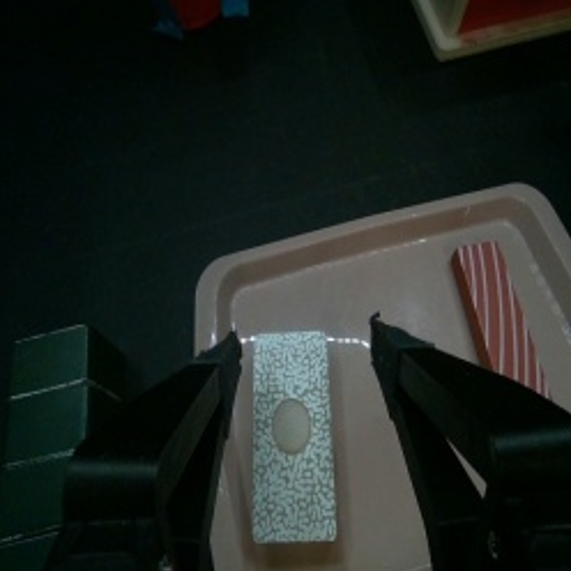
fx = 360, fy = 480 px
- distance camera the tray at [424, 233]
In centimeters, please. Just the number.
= 22.6
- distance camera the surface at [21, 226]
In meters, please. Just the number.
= 0.243
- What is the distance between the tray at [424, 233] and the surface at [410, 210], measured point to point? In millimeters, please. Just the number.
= 15
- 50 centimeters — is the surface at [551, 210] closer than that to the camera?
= Yes
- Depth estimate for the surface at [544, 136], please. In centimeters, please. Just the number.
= 24.9
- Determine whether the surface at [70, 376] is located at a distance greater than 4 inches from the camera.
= Yes
